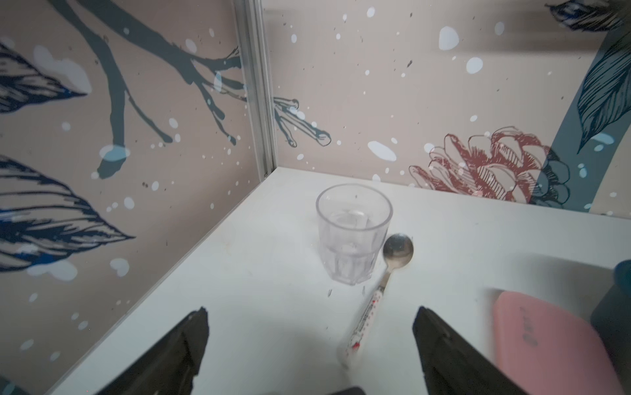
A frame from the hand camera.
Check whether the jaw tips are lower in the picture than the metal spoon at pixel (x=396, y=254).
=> yes
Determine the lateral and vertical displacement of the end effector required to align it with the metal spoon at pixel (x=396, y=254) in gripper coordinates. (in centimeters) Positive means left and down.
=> [-10.9, 10.6]
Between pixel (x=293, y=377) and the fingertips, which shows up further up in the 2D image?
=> the fingertips
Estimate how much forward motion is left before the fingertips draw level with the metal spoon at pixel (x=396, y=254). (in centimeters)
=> 15.7
